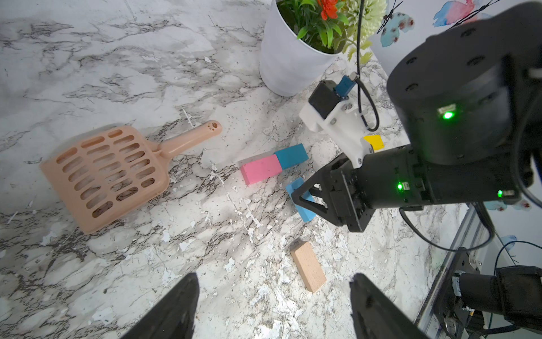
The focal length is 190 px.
Ignoring sideways offset, the tan block is ahead of the fingertips along the approach axis by 5 in.
Ignoring sideways offset, the tan slotted scoop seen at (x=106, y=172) is ahead of the fingertips along the approach axis by 5 in.
Ignoring sideways offset, the white flower pot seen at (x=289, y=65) is ahead of the fingertips along the approach axis by 11 in.
Before approaching the white flower pot, the arm must first move 1 in right and 4 in up.
